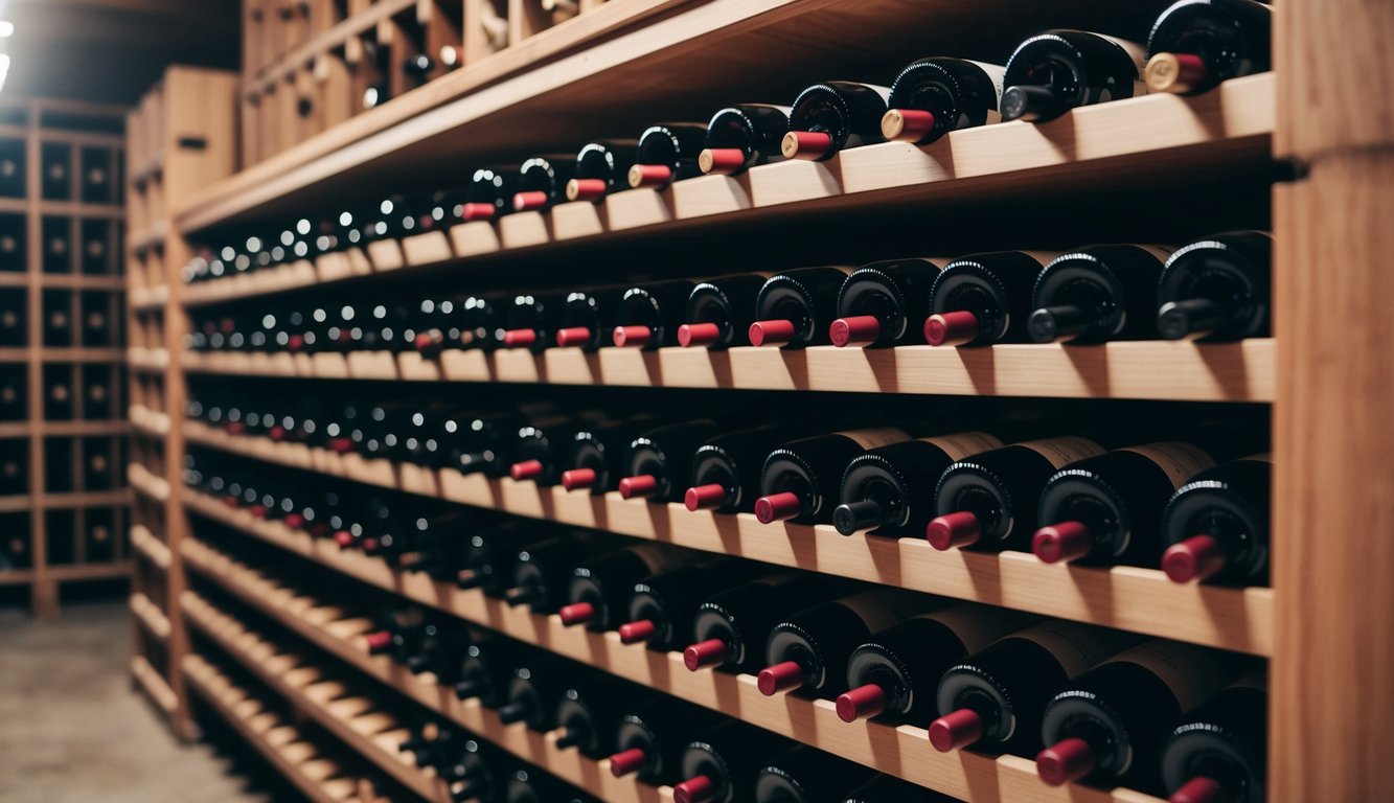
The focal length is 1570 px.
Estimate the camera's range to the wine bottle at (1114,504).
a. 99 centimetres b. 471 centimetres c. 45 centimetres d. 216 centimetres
a

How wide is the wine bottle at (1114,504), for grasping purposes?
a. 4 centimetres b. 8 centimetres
b

